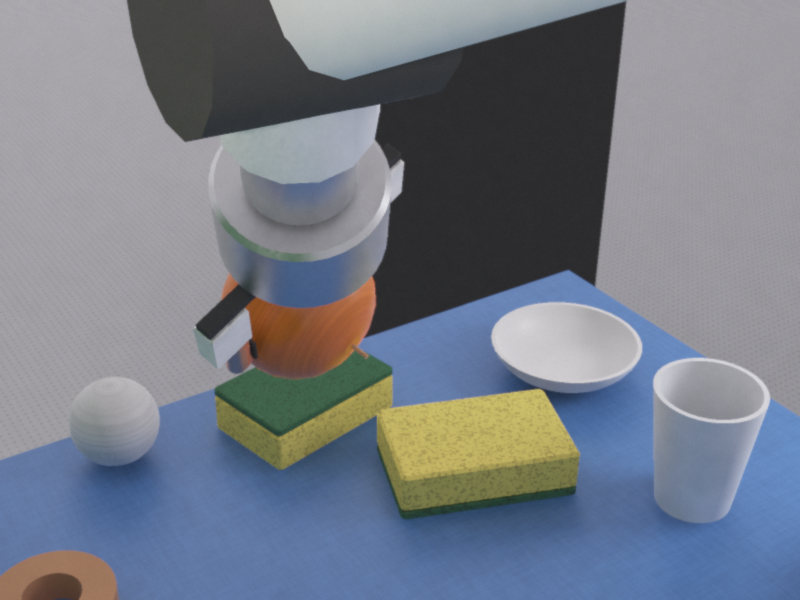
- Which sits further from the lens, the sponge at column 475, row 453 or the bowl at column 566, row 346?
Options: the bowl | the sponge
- the bowl
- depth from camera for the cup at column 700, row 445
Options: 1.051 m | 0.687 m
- 0.687 m
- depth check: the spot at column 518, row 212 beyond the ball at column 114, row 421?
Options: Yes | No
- Yes
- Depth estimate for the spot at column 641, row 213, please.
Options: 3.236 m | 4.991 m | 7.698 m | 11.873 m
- 3.236 m
